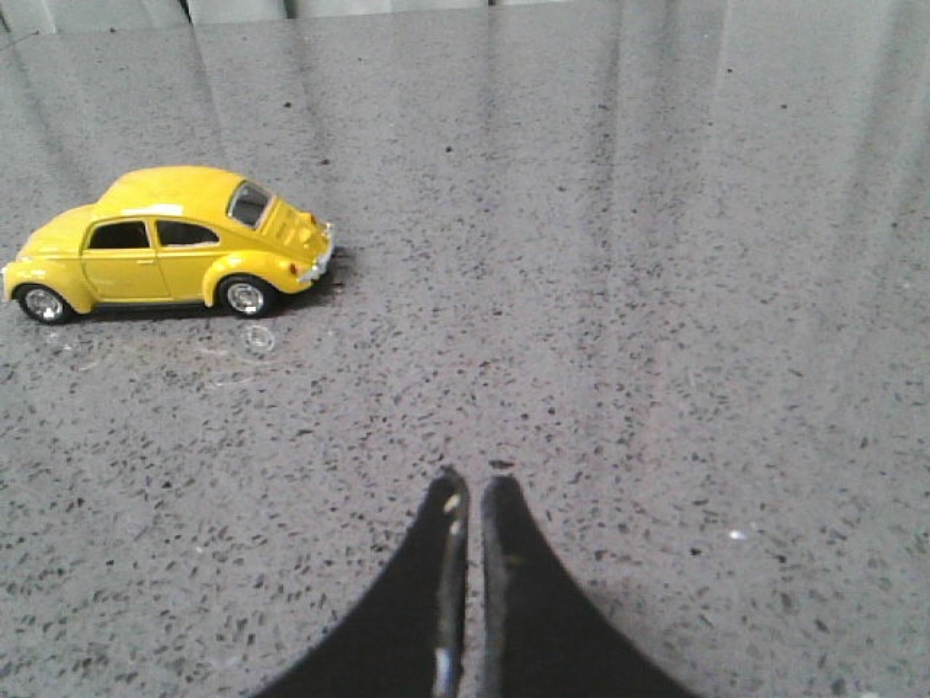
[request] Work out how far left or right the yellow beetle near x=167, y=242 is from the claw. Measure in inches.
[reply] 4 inches to the left, approximately.
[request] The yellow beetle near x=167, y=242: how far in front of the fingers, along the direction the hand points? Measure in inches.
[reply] 5 inches or so.
